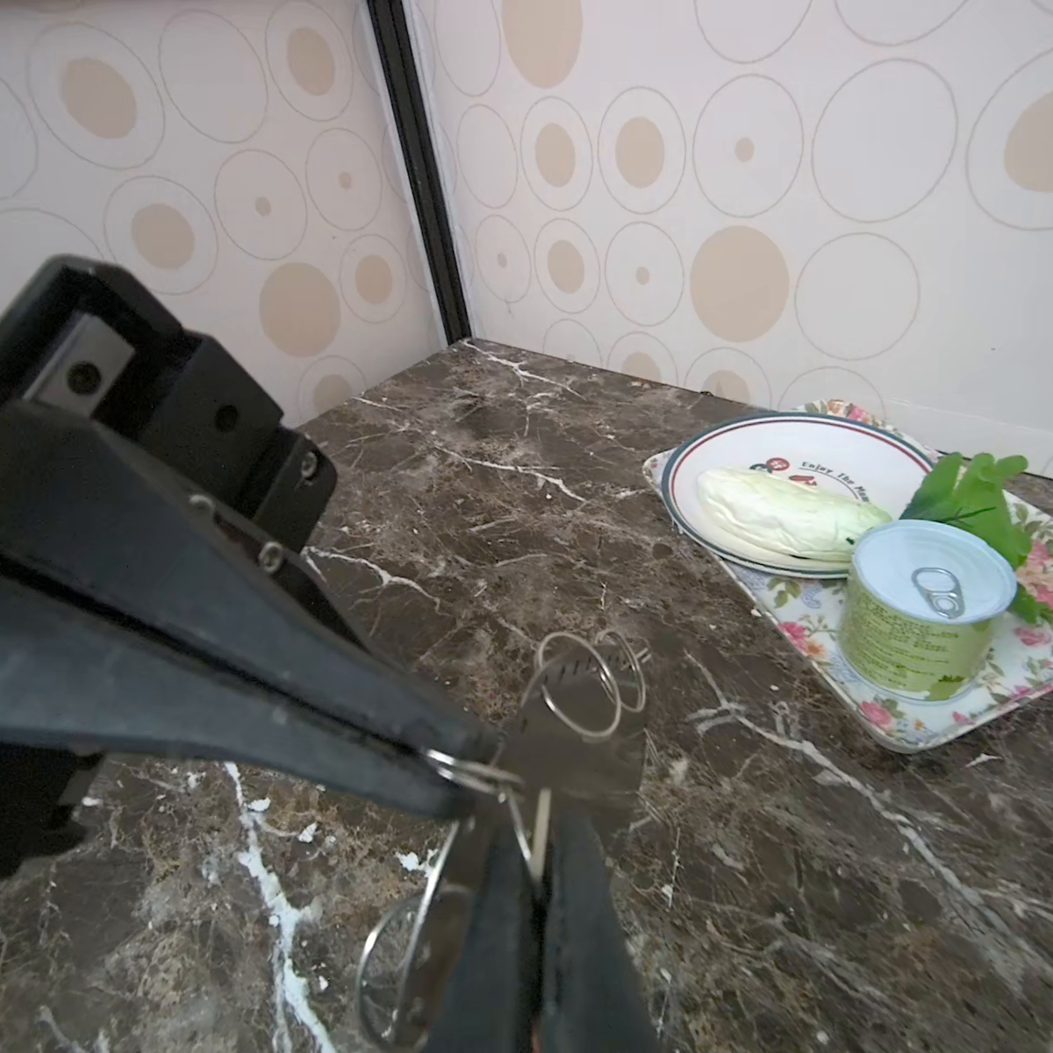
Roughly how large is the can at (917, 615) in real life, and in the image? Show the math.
True size ≈ 9.3 cm
Opposite edges: (889, 690), (952, 526)
Size in the image = sqrt((952 - 889)^2 + (690 - 526)^2) = 176 px
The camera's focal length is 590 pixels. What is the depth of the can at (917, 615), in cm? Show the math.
Distance = focal length * true size / size in the image = 590 * 9.3 / 176 = 31.2 cm
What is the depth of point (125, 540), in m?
0.09
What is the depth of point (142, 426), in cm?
12.0
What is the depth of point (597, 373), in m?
0.71
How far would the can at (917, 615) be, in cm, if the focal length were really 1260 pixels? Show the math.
Distance = focal length * true size / size in the image = 1260 * 9.3 / 176 = 66.6 cm
